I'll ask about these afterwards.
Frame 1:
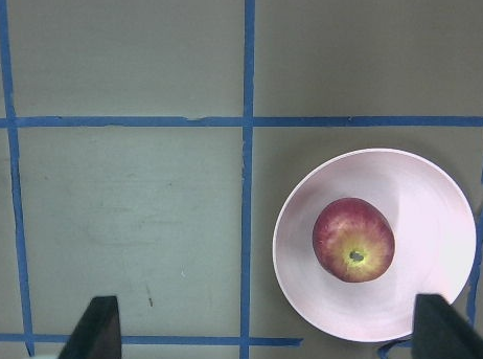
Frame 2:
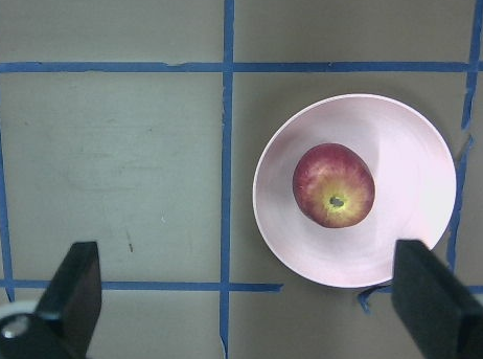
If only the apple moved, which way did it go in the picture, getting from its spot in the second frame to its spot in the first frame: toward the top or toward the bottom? toward the bottom
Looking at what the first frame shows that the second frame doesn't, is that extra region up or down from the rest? up
